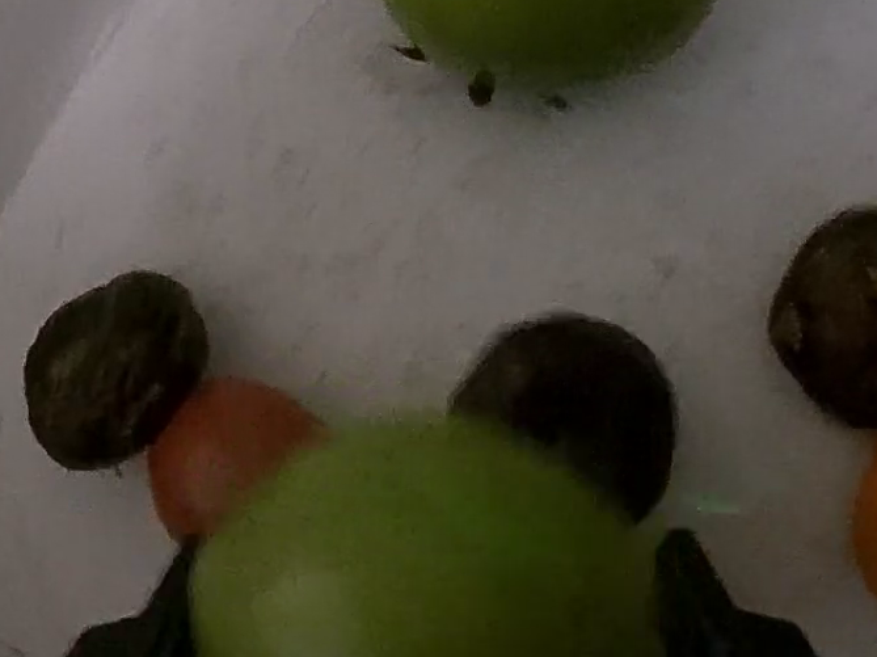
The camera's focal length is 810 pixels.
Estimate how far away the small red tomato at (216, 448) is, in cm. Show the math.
Real size ≈ 3.0 cm
Edge pixels: (155, 503), (281, 392)
Size in pixels = √((281 − 155)² + (503 − 392)²) = 168 px
Distance from the camera = focal length × real size / size in pixels = 810 × 3.0 / 168 = 14.5 cm
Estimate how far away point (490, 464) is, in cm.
8.2
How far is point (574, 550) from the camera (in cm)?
7.9
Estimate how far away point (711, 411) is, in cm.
15.4
